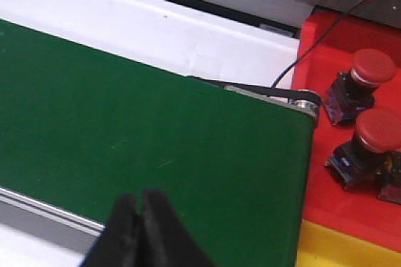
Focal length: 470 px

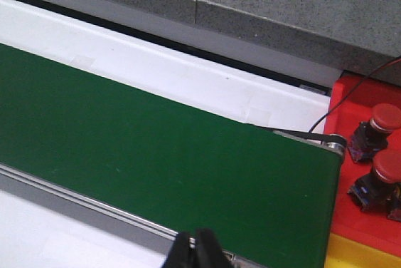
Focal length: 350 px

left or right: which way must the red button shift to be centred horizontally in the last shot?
left
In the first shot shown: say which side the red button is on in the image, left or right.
right
